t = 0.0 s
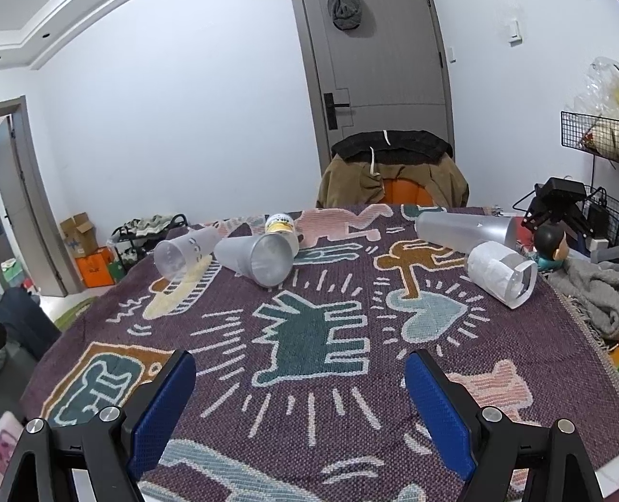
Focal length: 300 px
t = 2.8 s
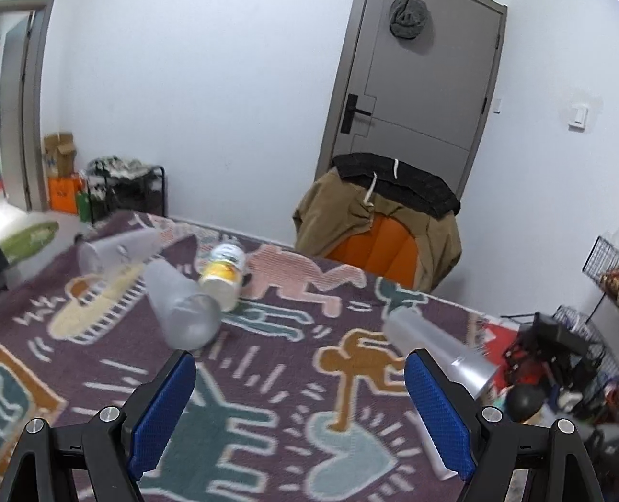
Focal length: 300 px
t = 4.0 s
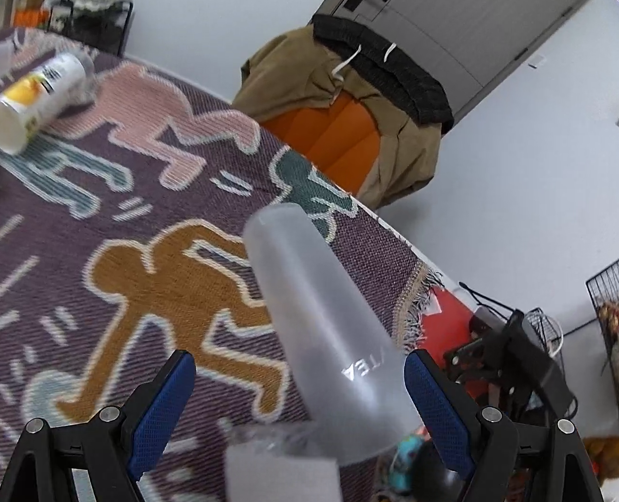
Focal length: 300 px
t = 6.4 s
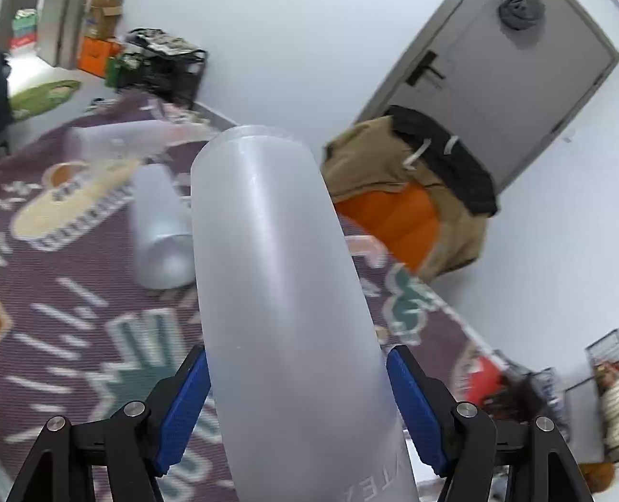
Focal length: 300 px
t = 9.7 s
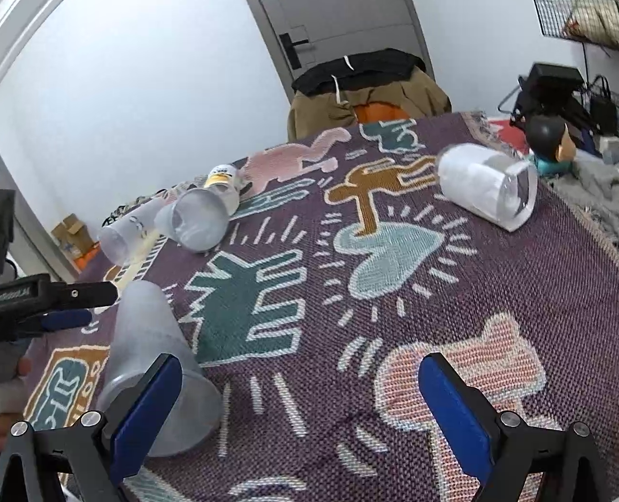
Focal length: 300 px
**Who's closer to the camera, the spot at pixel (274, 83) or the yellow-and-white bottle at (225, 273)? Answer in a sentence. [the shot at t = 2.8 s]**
When the spot at pixel (274, 83) and the yellow-and-white bottle at (225, 273) are compared by distance to the camera, the closer is the yellow-and-white bottle at (225, 273).

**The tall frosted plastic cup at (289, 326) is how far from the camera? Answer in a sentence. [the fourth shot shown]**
The distance between the lens and the tall frosted plastic cup at (289, 326) is 9.6 cm.

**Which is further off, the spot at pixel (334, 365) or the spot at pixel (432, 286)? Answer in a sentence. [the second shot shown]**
Between the spot at pixel (334, 365) and the spot at pixel (432, 286), the more distant from the lens is the spot at pixel (432, 286).

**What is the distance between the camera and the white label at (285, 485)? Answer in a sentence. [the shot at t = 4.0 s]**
Along the camera's viewing axis, the white label at (285, 485) is 11.0 cm out.

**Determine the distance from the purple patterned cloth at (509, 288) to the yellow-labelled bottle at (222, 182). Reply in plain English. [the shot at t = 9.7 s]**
Straight-line distance, the purple patterned cloth at (509, 288) to the yellow-labelled bottle at (222, 182): 39.8 cm.

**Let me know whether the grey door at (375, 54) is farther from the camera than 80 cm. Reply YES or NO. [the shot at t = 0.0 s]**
YES

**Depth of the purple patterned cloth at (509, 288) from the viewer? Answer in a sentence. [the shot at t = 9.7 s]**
Relative to the camera, the purple patterned cloth at (509, 288) sits at a depth of 18.8 cm.

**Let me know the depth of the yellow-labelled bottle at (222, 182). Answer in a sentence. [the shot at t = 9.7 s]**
Measured from the camera, the yellow-labelled bottle at (222, 182) is 43.1 cm away.

